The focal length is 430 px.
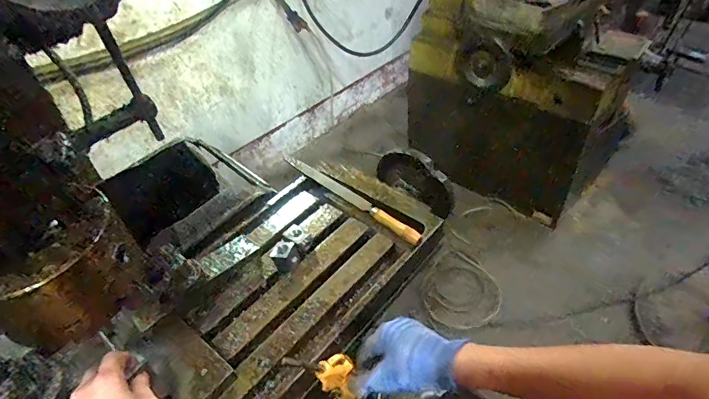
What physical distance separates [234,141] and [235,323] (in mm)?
1545

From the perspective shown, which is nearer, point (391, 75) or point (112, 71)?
point (112, 71)

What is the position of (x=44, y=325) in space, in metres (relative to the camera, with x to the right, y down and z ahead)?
(-0.313, 0.127, 0.430)

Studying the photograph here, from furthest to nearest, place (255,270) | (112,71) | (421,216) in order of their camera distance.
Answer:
(112,71) → (421,216) → (255,270)

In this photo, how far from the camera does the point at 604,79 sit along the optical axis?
4.243ft

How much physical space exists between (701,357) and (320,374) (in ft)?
1.164

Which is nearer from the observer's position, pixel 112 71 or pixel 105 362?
pixel 105 362

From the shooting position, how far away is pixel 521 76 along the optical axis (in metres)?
1.172

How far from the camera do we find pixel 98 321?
18.01 inches

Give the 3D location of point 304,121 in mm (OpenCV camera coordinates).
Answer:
(-259, -402, 2195)

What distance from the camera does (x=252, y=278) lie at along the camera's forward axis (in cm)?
55.1

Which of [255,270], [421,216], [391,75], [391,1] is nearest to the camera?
[255,270]

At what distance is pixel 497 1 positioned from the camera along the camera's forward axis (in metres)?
1.147

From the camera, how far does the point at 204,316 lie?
0.507 meters

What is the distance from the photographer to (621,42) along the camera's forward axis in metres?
1.266

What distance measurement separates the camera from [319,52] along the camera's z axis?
208.3 centimetres

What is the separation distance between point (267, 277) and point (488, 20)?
1.003 m

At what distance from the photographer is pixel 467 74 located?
1197 millimetres

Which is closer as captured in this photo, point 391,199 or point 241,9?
point 391,199

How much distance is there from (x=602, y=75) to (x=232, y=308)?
127.5cm

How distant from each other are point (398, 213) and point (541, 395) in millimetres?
303

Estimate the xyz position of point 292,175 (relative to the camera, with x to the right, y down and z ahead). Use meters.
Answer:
(-0.319, -0.124, 2.199)

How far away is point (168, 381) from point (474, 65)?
104.9cm
